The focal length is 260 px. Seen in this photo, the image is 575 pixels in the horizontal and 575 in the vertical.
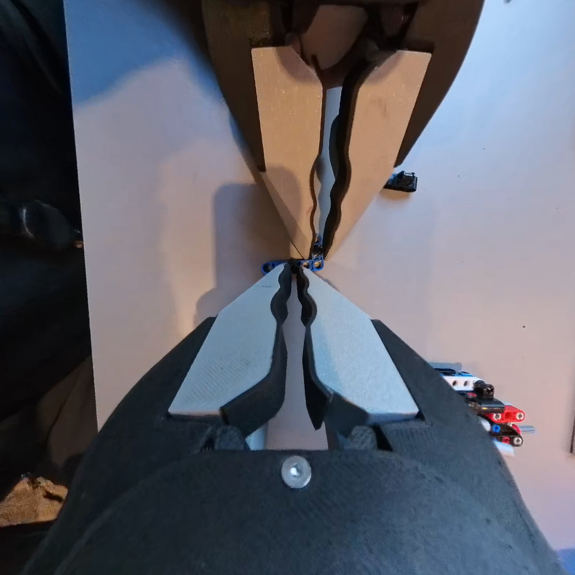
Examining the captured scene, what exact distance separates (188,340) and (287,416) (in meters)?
0.11

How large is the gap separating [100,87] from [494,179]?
25.9cm

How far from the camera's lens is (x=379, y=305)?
6.88 inches

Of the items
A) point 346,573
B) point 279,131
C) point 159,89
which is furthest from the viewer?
point 159,89

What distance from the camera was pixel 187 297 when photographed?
16.3 cm

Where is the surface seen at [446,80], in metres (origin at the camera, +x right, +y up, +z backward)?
(0.060, 0.078, -0.098)

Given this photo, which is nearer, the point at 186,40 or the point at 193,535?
the point at 193,535

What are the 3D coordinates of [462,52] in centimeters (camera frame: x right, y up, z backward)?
(6.3, 8.4, -9.2)

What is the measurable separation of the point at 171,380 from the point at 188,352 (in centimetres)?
1.1

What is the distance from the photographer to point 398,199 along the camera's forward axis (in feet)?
0.57

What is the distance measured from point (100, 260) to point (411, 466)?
0.598 ft

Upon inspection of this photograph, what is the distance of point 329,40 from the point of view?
0.10m

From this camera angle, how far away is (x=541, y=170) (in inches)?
7.18

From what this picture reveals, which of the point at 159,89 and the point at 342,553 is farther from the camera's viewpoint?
the point at 159,89

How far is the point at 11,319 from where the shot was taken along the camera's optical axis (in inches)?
6.36

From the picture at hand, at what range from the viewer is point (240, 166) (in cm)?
16.5

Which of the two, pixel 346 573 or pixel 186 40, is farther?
pixel 186 40

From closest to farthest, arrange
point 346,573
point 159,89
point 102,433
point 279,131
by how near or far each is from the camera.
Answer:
point 346,573 → point 102,433 → point 279,131 → point 159,89

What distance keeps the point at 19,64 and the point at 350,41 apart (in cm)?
21.6

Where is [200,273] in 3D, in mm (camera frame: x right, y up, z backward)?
(-54, 9, -164)

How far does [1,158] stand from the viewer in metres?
0.15

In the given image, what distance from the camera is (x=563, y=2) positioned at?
7.12 inches

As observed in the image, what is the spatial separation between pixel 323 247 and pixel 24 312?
7.55 inches
